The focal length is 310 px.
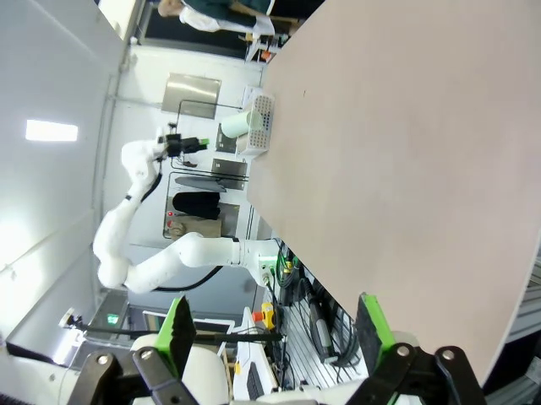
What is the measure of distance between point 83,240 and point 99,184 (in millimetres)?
752

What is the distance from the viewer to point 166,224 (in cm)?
417.1

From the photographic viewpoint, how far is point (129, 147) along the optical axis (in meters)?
1.059

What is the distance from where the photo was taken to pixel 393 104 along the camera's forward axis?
0.348 metres

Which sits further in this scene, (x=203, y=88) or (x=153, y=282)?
(x=203, y=88)

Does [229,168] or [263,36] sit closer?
[263,36]

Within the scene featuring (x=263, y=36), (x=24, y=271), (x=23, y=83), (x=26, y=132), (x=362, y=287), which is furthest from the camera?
(x=263, y=36)

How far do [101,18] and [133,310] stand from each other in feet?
13.189

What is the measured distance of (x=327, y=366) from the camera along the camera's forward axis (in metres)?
0.713

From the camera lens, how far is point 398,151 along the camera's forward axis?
0.336m

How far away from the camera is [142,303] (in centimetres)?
427.8

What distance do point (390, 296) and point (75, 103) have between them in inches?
124.03

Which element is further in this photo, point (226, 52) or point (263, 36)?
point (226, 52)

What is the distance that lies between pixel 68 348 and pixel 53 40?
3.110 meters

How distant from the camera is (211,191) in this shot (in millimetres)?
4211

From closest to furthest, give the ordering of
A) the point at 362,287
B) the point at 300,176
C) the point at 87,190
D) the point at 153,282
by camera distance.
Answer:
the point at 362,287 < the point at 300,176 < the point at 153,282 < the point at 87,190

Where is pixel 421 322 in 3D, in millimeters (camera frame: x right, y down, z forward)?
(147, 109, 264)

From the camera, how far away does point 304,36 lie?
2.371 ft

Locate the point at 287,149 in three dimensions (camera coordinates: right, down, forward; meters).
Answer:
(0.039, -0.159, 0.768)

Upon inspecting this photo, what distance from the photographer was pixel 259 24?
2.090 m

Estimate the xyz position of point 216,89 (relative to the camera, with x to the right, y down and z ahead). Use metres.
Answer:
(-0.746, -1.663, 3.861)

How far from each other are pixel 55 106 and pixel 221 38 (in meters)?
2.577

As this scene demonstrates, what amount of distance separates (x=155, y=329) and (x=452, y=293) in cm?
118.3
